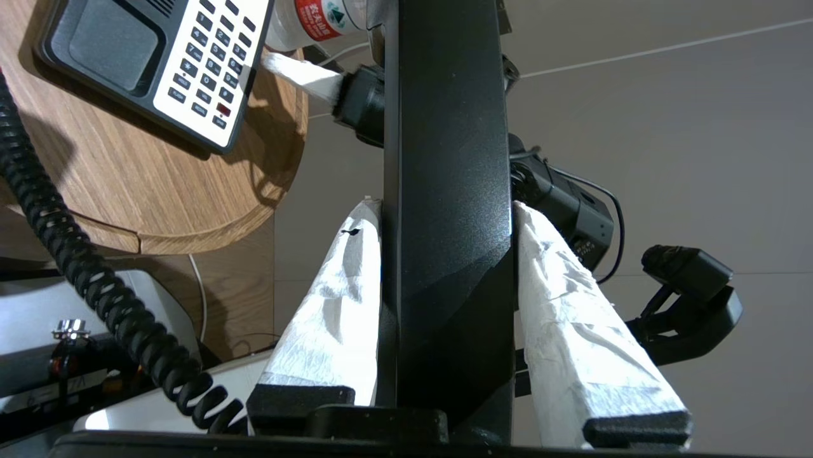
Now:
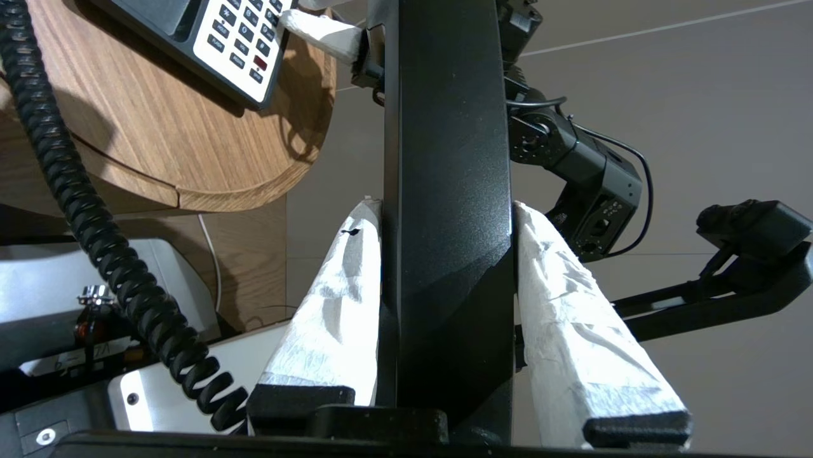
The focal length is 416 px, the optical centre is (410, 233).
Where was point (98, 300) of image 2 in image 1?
[72, 334]
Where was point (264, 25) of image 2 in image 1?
[227, 74]
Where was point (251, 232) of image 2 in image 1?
[237, 256]
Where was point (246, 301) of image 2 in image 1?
[233, 325]
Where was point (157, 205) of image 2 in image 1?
[118, 252]
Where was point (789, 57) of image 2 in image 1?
[754, 84]
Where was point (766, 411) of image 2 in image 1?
[747, 432]
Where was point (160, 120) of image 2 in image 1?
[122, 170]
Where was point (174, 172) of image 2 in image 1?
[135, 218]
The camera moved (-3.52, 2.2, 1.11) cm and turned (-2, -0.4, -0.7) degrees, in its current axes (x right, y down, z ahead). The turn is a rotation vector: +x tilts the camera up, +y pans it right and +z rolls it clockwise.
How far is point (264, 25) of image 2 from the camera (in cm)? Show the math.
Match in image 1: (227, 74)
Lens distortion: small
Without the rotation = (227, 74) rotated by (2, 0.4, 0.7) degrees = (230, 55)
Shift in x = 230 − 264 = -34 px
Pixels from centre = 230 − 410 = -180 px
Depth = (focal length × move right − pixels from centre × move ahead) ÷ shift = (416 × (-3.52) − (-180) × 1.11) ÷ (-34) = (-1464.32 − (-199.8)) ÷ (-34) = -1264.52 ÷ (-34) = 37.2 cm
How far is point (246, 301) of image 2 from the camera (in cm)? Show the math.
Match in image 1: (233, 325)
Lens distortion: small
Without the rotation = (233, 325) rotated by (2, 0.4, 0.7) degrees = (237, 308)
Shift in x = 237 − 246 = -9 px, too small to triangulate
Depth by eye ≈ 119.6 cm
